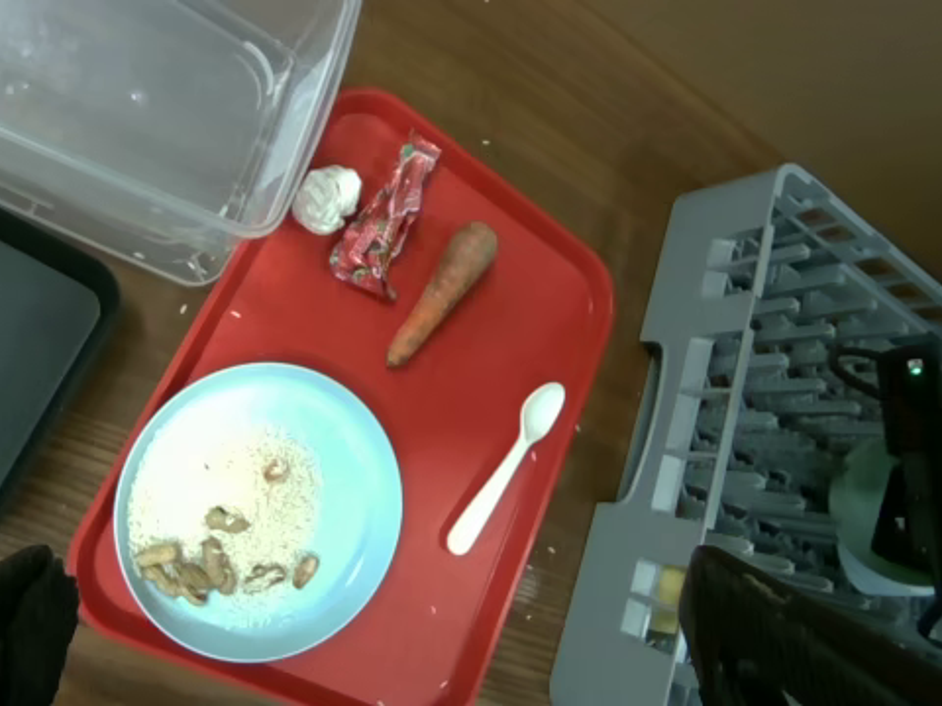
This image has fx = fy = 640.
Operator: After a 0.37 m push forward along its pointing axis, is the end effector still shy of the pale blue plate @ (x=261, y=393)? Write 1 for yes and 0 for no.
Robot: 0
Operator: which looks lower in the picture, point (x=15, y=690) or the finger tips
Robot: In the picture, point (x=15, y=690) appears lower than the finger tips.
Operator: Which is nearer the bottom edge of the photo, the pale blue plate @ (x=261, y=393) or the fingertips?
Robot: The fingertips are nearer the bottom of the photo than the pale blue plate @ (x=261, y=393).
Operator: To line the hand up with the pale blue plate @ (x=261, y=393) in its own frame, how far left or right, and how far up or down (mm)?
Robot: Shift 76 mm to the left and 132 mm down.
